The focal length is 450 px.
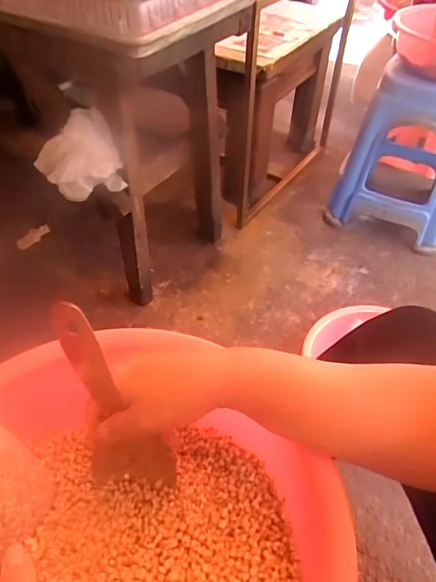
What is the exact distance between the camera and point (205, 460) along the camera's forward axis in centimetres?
40.8

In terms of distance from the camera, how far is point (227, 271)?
3.935 feet

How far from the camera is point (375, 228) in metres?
1.344

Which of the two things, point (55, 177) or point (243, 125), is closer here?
point (55, 177)

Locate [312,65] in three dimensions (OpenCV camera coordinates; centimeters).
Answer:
(28.5, -67.9, 135.7)

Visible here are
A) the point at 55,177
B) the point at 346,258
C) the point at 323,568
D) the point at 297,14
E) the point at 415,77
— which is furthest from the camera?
the point at 297,14

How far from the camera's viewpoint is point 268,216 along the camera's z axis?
1.379 metres

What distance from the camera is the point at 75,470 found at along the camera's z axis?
393 mm

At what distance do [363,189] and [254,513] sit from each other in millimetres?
1053

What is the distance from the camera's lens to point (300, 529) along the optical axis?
0.345 m

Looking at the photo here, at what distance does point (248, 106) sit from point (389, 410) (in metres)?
1.076

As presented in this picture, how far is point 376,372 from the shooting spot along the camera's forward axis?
33.8cm

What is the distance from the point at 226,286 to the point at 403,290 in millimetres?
468

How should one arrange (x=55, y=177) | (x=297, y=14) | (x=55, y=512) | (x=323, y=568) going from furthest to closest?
(x=297, y=14), (x=55, y=177), (x=55, y=512), (x=323, y=568)

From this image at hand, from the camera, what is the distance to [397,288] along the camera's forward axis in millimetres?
1195

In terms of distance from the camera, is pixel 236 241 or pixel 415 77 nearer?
pixel 415 77

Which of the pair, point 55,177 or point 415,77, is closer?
point 55,177

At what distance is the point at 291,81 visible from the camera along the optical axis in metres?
1.302

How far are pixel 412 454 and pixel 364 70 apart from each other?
1.993m

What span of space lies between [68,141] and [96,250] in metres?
0.649

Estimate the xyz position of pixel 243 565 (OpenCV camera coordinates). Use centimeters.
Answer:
(1.8, 19.7, 32.3)

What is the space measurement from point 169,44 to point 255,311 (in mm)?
613

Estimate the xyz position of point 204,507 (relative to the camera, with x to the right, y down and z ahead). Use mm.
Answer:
(-11, 172, 359)
